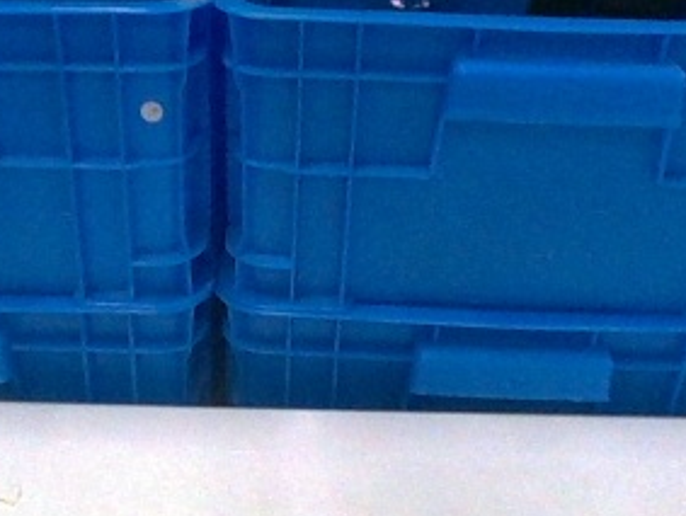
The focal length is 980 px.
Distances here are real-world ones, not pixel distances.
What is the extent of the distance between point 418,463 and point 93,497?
15.8cm

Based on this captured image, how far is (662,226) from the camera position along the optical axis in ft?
1.63

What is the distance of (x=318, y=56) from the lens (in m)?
0.44

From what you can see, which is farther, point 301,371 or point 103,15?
point 301,371

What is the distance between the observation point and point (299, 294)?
0.51 meters

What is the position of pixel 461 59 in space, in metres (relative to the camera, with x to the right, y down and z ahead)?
(0.051, -0.088, 0.440)

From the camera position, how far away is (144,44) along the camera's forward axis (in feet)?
1.42

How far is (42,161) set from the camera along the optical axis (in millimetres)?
456

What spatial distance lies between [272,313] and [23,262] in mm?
130

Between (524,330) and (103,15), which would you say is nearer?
(103,15)

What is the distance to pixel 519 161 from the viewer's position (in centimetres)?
47.4

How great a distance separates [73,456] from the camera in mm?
473

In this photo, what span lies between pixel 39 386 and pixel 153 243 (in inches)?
4.34

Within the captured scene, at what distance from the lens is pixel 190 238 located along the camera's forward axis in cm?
49.7

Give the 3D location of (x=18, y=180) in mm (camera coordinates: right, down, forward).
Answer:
(-157, -37, 462)

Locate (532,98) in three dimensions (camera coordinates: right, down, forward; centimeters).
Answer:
(8.2, -7.0, 44.2)

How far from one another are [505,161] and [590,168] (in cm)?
4.1

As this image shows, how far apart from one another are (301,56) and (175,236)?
0.11m

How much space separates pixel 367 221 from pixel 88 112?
14.5cm

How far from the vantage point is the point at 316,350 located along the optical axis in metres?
0.52

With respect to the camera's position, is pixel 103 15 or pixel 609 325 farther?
pixel 609 325
